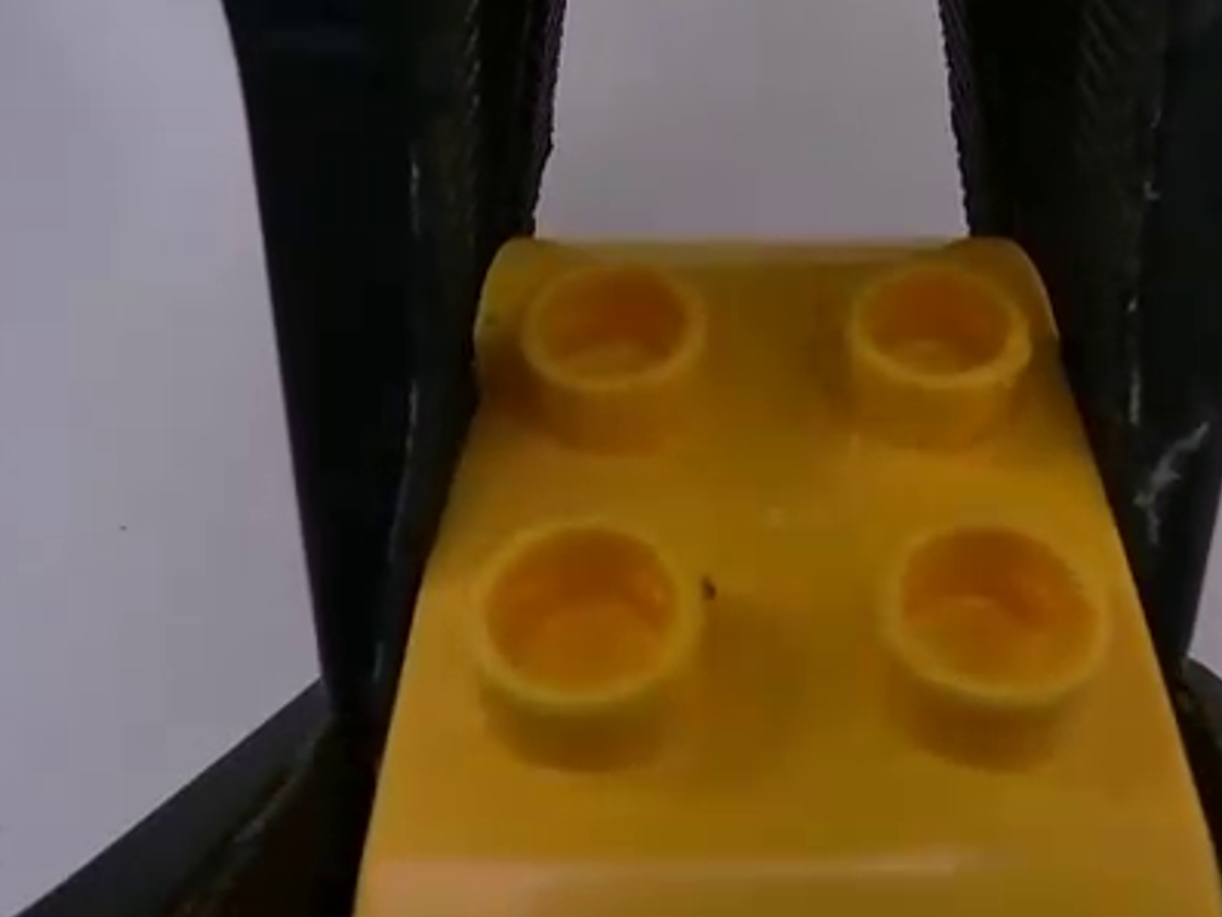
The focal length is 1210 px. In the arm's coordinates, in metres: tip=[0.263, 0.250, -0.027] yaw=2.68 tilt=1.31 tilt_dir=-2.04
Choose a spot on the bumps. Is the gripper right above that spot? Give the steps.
Bumps: pixel (583, 616)
Going straight down, the gripper lands at: (769, 736)
Offset right in the picture ≈ -0.009 m
Offset up in the picture ≈ -0.017 m (measured parallel to the ground, though from here the point appears above the landing spot)
Picture right, in the arm's axes = (cos(yaw), sin(yaw)) = (cos(2.68), sin(2.68)) = (-0.895, 0.445)
Picture up, in the arm's axes = (-sin(yaw), cos(yaw)) = (-0.445, -0.895)
Move = offset right · picture right + offset up · picture up = -0.009 · (-0.895, 0.445) + (-0.017) · (-0.445, -0.895) = (0.016, 0.011) m
Goal = tip + move = (0.263, 0.250) + (0.016, 0.011) = (0.279, 0.261) m
Length of the move = √(0.016² + 0.011²) = 0.019 m
Lined up (within 0.02 m)? 0.019 < 0.02, so yes
